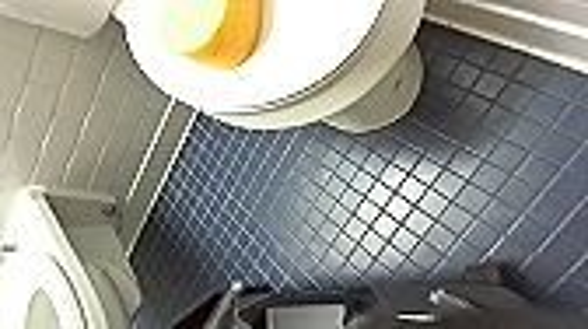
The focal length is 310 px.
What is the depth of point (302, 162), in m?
0.870
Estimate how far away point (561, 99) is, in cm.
54.2
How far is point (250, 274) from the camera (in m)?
0.942
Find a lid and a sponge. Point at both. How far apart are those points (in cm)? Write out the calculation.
Lid: pixel (316, 29), depth ≈ 33.2 cm
Sponge: pixel (208, 26), depth ≈ 32.9 cm
Difference in the image plane ≈ 11.7 cm
Depth difference = 33.2 − 32.9 = 0.3 cm
Straight-line distance = √(difference in the image plane² + depth difference²) = √(11.7² + 0.3²) = 11.7 cm
